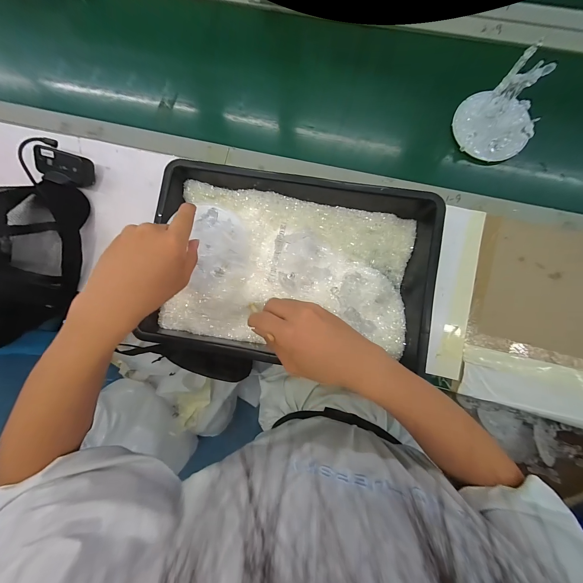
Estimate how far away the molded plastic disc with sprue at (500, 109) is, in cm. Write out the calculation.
Edge pixels: (458, 145), (557, 64)
Physical span ≈ 20.7 cm
Span in pixels = sqrt((557 - 458)^2 + (145 - 64)^2) = 128 px
Focal length ≈ 250 px
Distance from the camera = focal length * physical span / span in pixels = 250 * 20.7 / 128 = 40.4 cm
